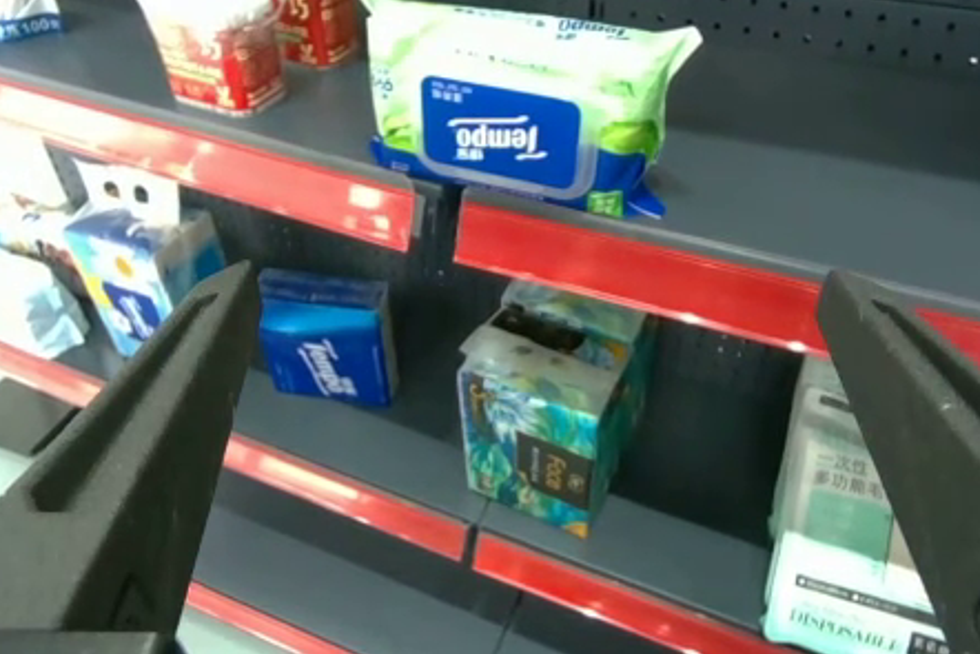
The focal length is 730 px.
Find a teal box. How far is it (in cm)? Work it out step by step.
Pixel: (143, 260)
Edges: (90, 291), (215, 235)
Size in pixels = √((215 − 90)² + (291 − 235)²) = 137 px
True size ≈ 14.1 cm
Distance from the camera = focal length × true size / size in pixels = 730 × 14.1 / 137 = 75.1 cm
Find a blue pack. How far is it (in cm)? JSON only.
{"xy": [324, 324], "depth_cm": 72.3}
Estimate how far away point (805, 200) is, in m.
0.446
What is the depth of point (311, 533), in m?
1.015
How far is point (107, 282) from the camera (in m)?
0.749
